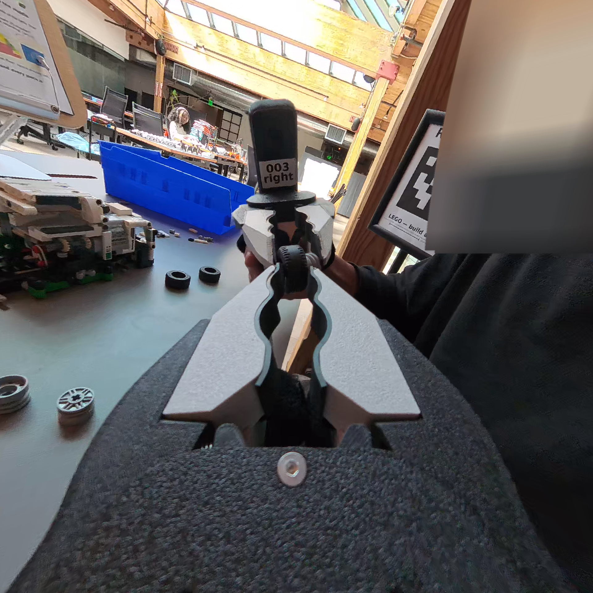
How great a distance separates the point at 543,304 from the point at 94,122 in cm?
343.5

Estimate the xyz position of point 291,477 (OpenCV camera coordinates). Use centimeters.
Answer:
(-0.1, 3.8, 5.2)

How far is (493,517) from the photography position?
0.047 m

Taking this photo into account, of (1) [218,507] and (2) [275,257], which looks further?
(2) [275,257]

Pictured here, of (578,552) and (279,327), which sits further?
(279,327)

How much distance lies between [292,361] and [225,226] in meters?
0.749

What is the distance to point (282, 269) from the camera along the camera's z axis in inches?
5.39

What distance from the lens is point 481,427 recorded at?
61 mm

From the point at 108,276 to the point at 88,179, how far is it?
1.617 ft

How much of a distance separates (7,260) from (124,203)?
0.357m

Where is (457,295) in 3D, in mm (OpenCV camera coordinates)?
(213, -1, 328)

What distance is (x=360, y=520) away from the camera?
43mm

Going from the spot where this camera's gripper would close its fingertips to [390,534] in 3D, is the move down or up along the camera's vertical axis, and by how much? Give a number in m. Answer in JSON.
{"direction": "down", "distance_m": 0.054}

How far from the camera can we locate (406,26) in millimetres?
3437

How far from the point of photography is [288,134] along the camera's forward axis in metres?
0.241

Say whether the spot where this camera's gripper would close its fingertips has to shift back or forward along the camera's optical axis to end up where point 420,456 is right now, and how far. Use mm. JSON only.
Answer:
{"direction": "back", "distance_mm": 97}

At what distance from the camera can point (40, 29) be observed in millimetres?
443

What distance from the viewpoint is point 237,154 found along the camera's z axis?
483.7 centimetres

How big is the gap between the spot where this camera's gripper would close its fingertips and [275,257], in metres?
0.021

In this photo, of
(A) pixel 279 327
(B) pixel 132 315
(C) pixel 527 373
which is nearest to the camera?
(C) pixel 527 373

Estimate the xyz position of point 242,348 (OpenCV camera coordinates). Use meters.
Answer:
(-0.018, 0.017, 0.083)

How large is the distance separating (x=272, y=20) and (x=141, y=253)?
629.2cm

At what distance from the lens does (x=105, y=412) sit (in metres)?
0.167

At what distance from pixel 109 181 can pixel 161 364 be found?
639mm

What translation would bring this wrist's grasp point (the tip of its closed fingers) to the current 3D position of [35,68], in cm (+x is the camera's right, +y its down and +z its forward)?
(-45.3, -38.3, 28.0)

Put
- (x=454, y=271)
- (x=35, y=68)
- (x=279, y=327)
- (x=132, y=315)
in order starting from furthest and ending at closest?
(x=35, y=68), (x=454, y=271), (x=279, y=327), (x=132, y=315)

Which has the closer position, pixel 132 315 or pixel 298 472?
pixel 298 472
